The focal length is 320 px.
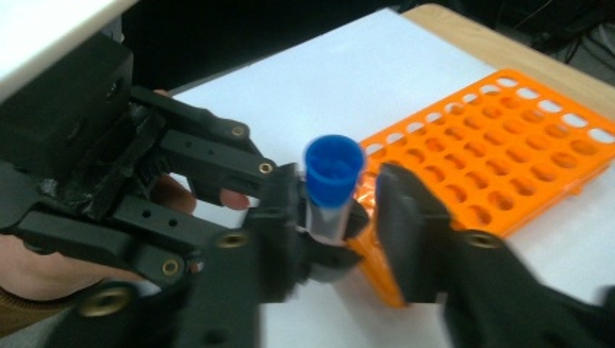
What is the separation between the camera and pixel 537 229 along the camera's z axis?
26.1cm

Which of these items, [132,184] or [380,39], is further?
[380,39]

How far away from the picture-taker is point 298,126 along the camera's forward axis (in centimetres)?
37.1

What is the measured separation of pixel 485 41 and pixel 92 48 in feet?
1.676

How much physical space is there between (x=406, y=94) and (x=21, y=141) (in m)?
0.365

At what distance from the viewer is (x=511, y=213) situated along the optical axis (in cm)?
22.1

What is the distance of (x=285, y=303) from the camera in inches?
9.84

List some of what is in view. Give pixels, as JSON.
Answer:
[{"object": "blue cap", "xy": [334, 173]}]

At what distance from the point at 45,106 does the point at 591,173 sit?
32.7 centimetres

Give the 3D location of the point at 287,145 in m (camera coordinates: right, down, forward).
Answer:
(-0.021, -0.031, 0.355)

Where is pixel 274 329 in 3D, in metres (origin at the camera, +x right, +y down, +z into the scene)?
(-0.024, 0.119, 0.239)

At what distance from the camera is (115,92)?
0.114 metres

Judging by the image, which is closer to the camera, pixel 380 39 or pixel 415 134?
pixel 415 134

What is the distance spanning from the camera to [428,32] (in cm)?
45.7

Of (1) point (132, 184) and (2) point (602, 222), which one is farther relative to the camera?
(2) point (602, 222)

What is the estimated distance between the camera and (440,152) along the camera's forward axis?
26.0 cm

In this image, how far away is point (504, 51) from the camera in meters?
0.440

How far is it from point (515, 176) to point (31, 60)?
28.2 cm
